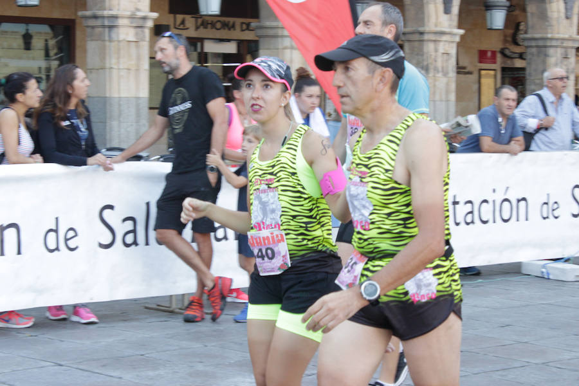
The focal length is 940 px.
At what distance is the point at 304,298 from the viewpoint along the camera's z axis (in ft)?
12.5

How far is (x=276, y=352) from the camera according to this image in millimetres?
3697

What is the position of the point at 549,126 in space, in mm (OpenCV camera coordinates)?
(2776, -710, 10062)

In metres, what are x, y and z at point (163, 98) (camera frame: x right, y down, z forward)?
(-0.95, -0.71, 7.11)

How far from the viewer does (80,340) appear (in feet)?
20.9

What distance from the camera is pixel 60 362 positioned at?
18.7 feet

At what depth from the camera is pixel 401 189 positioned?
3.09 m

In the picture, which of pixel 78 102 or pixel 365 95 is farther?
pixel 78 102

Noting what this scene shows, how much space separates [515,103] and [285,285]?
633 centimetres

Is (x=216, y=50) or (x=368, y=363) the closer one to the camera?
(x=368, y=363)

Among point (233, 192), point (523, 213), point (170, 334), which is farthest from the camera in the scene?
point (523, 213)

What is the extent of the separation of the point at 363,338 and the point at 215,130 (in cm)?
384

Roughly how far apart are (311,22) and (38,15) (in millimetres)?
12180

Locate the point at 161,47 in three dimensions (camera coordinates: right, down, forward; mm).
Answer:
(-944, -1072, 6941)

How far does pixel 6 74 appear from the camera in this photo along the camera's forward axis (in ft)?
56.2

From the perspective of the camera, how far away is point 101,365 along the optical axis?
560 centimetres

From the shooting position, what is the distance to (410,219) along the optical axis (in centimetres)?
311

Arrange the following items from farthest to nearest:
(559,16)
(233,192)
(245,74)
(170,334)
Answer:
(559,16)
(233,192)
(170,334)
(245,74)

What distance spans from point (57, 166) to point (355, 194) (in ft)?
13.5

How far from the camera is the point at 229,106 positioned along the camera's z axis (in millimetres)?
7602

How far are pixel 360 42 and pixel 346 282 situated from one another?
2.68 ft

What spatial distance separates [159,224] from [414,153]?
4159mm

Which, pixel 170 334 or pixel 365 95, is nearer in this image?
pixel 365 95
